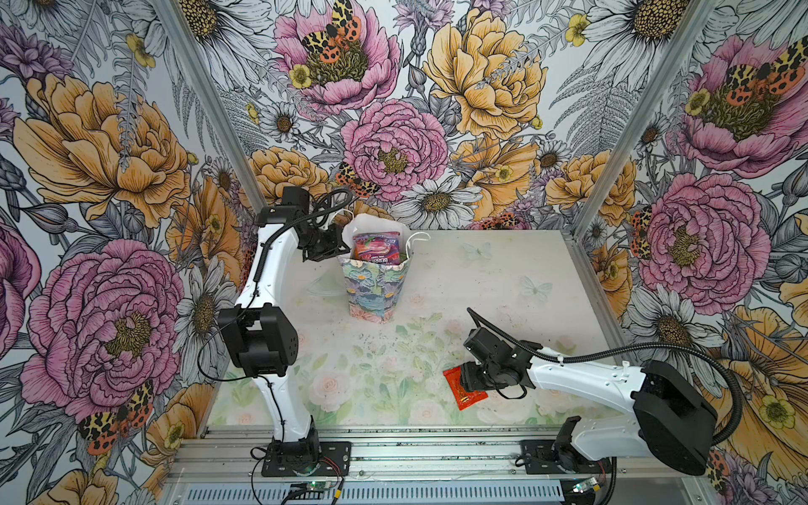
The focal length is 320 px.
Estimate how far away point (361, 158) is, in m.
1.034
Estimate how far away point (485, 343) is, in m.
0.675
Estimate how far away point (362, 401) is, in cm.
84.5
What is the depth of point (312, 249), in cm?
75.0
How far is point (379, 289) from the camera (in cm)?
86.1
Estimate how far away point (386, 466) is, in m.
0.749
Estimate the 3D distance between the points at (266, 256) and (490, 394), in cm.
66.0
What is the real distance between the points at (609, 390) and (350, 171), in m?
0.923
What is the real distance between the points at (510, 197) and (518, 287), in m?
0.328
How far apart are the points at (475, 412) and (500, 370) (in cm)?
24.8
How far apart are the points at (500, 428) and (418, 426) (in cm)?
21.1
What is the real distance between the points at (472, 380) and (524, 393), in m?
0.126
